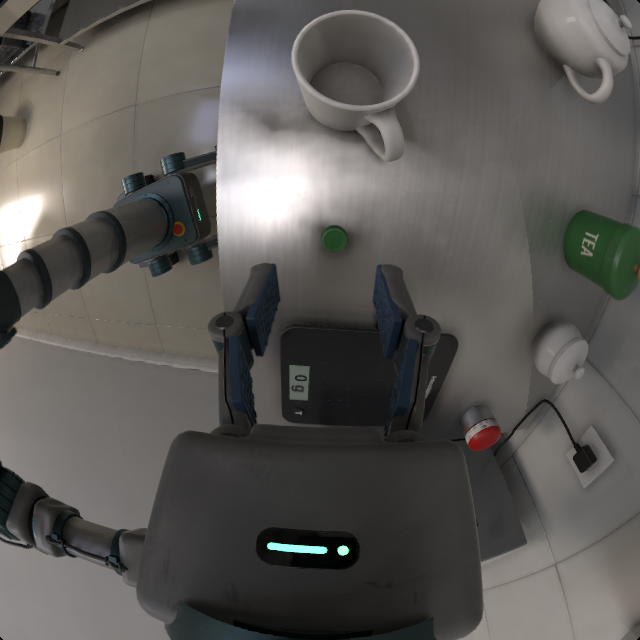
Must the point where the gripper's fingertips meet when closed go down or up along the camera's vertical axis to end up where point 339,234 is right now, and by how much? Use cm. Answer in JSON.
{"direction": "up", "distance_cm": 7.0}

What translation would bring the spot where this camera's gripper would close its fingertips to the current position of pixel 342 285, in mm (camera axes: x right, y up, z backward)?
(21, 25, -153)

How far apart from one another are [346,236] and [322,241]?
2.4cm

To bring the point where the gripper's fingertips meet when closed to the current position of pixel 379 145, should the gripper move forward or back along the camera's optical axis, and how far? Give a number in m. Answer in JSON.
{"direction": "forward", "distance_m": 0.048}

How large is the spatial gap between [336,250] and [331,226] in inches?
0.95

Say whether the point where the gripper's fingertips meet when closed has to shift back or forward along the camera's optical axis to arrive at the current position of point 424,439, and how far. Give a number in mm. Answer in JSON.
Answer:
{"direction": "back", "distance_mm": 70}

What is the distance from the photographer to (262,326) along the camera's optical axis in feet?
0.390

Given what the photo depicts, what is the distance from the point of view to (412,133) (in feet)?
0.677

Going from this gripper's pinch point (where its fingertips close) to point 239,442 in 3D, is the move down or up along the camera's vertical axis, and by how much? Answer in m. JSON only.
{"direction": "down", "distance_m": 0.039}

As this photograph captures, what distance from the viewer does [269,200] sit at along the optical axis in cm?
24.4

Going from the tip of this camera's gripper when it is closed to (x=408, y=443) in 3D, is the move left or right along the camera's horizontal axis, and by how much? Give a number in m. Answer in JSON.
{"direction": "right", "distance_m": 0.017}

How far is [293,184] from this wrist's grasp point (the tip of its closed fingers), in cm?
15.7

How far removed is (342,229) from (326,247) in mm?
24

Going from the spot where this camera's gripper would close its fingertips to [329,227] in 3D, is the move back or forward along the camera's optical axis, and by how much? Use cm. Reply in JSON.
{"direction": "forward", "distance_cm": 11.5}

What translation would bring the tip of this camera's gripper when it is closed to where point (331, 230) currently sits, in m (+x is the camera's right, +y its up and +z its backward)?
(0.008, 0.073, -0.113)

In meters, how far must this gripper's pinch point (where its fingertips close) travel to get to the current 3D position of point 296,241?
0.148

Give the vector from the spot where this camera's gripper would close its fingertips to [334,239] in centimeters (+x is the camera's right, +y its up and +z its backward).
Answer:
(1.1, 6.5, -11.7)

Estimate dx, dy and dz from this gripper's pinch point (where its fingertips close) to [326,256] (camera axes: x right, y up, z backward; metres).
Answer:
(0.004, 0.053, -0.137)

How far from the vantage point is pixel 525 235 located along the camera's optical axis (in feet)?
0.817

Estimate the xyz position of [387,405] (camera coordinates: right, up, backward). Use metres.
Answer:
(0.094, -0.119, -0.358)
